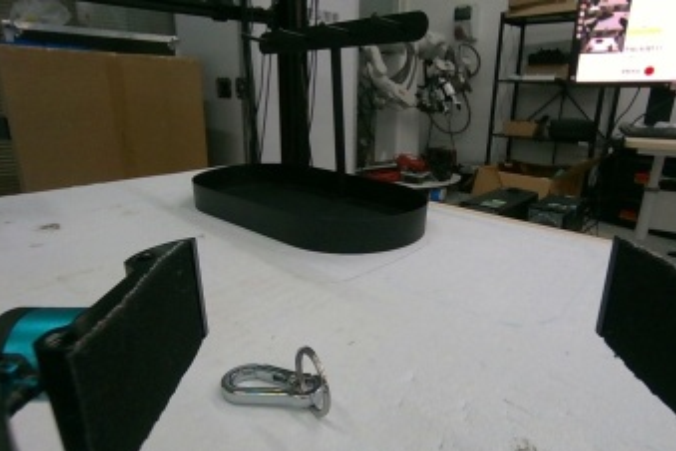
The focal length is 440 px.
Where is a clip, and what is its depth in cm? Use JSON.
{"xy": [276, 386], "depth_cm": 20.1}
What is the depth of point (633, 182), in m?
2.541
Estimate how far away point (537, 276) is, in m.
0.322
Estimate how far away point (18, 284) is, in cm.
30.1
